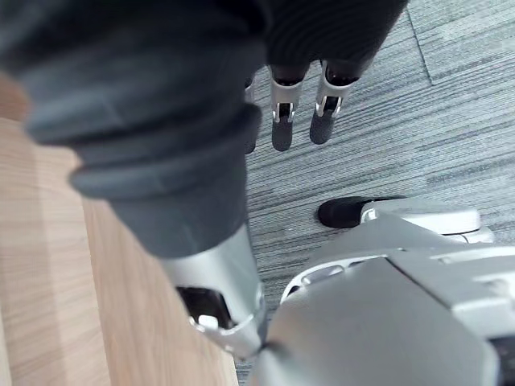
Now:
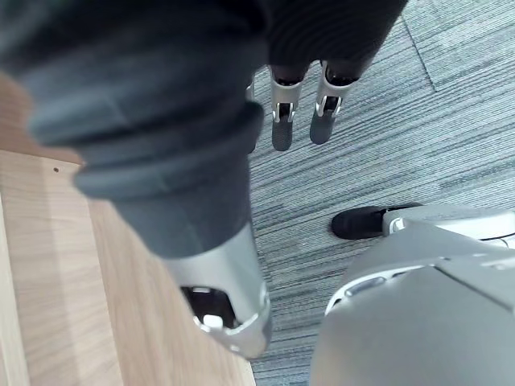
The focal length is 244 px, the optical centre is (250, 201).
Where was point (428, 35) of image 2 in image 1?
[430, 27]
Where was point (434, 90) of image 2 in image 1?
[430, 84]
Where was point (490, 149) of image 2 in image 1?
[479, 147]
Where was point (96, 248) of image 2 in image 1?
[84, 221]
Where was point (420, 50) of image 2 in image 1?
[420, 41]
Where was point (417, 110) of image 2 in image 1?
[412, 103]
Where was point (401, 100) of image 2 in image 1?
[397, 92]
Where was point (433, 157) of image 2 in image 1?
[423, 151]
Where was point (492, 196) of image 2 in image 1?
[476, 194]
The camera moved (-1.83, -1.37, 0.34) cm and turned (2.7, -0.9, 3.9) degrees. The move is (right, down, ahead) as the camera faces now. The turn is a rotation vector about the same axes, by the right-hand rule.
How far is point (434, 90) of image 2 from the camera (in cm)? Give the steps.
Match in image 1: (430, 84)
Lens distortion: small
Without the rotation = (430, 84) rotated by (-2.7, 0.9, -3.9) degrees = (424, 85)
Shift in x = 424 - 434 = -10 px
Pixels from centre = 424 - 250 = 174 px
Depth = (focal length * move right - pixels from centre * move ahead) / shift = (244 * (-1.83) - 174 * 0.34) / (-10) = (-446.52 - 59.16) / (-10) = -505.68 / (-10) = 50.6 cm
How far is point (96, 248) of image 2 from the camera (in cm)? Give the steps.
Match in image 1: (84, 221)
Lens distortion: small
Without the rotation = (84, 221) rotated by (-2.7, 0.9, -3.9) degrees = (91, 243)
Shift in x = 91 - 96 = -5 px, too small to triangulate
Depth by eye ≈ 72.6 cm
